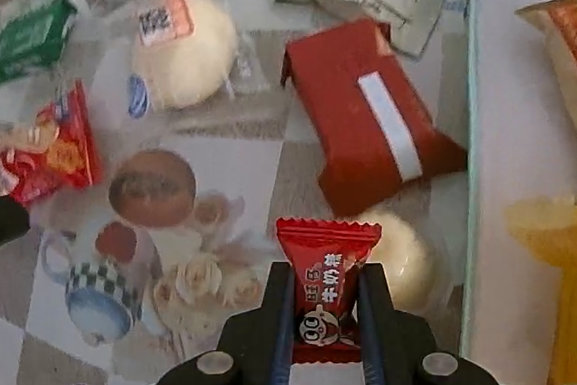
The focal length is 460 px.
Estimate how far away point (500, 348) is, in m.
0.150
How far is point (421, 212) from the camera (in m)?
0.179
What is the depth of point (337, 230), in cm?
12.4
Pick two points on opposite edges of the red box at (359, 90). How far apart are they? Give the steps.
Actual size ~ 7.4 cm
Edges: (333, 27), (400, 190)
Size in pixels = sqrt((400 - 333)**2 + (190 - 27)**2) = 176 px
